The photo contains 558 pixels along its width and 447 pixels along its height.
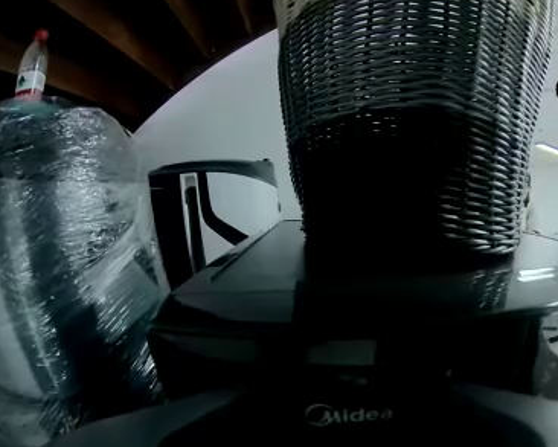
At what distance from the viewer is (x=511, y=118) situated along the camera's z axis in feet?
0.50

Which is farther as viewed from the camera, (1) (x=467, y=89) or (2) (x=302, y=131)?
(2) (x=302, y=131)

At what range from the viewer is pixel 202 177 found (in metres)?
1.03

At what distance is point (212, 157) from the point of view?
1.60m

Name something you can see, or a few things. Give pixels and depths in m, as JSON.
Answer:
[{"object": "detergent drawer", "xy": [352, 394], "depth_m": 0.074}]

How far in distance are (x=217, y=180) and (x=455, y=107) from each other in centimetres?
97.3

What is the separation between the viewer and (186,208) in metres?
1.04

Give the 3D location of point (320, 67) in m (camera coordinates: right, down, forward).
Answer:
(0.035, -0.166, 0.227)

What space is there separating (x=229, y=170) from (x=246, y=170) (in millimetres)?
72

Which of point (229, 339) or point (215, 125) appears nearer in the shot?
point (229, 339)

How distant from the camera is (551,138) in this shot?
2.42 m

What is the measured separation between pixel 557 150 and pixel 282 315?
259.13 inches

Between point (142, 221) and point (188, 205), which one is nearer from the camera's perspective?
point (142, 221)

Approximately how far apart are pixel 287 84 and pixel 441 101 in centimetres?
19.3

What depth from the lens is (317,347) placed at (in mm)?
85

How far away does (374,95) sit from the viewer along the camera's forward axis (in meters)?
0.19

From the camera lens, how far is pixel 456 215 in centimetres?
16.9

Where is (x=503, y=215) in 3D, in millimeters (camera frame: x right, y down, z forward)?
(220, -17, 161)
